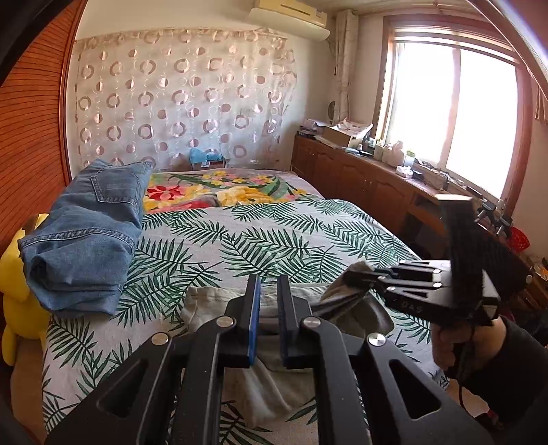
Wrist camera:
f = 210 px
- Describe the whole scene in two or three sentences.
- A bed with a leaf-patterned sheet fills the middle of a bright room, with folded jeans on the left and a greyish garment spread out near the front. A person's hand on the right holds a black gripper at the garment, while dark gripper parts rise from the bottom edge. Behind the bed are a curtain with a circle pattern, a long wooden cabinet with clutter on top, and a bright window.
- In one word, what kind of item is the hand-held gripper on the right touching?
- Clothing
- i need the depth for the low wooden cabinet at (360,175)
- I'd say 1.63 m.
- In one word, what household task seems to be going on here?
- Folding
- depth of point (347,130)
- Its depth is about 1.90 m.
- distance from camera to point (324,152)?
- Point (324,152) sits about 1.99 m away.
